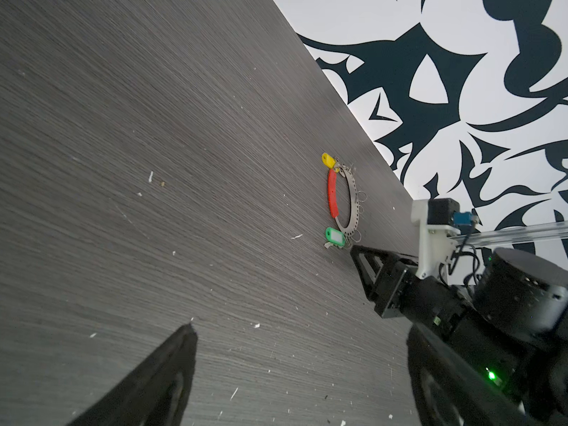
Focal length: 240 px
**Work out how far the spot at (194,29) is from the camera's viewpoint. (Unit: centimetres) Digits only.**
28.5

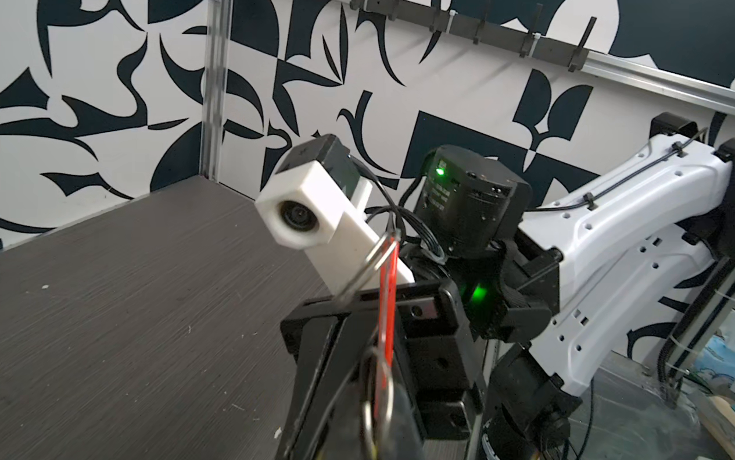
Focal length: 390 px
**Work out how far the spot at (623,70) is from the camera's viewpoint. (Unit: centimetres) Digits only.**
55.7

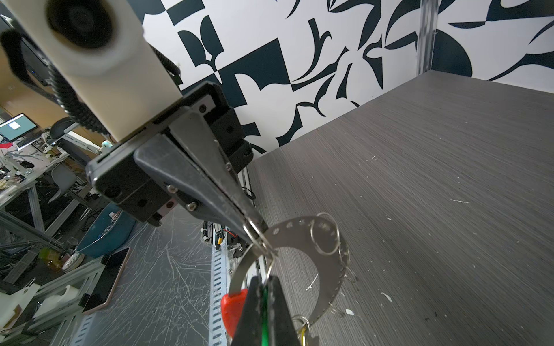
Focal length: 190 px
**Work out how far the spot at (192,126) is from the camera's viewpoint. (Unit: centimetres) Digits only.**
11.8

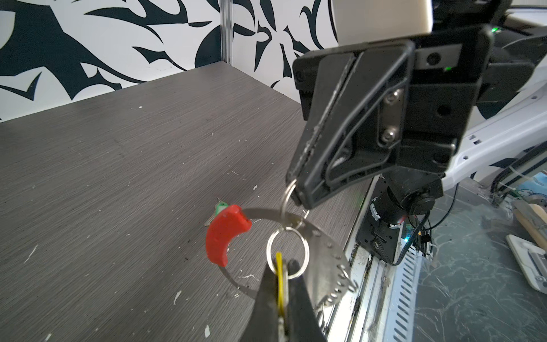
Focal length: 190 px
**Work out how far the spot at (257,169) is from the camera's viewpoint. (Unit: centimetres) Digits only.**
44.7

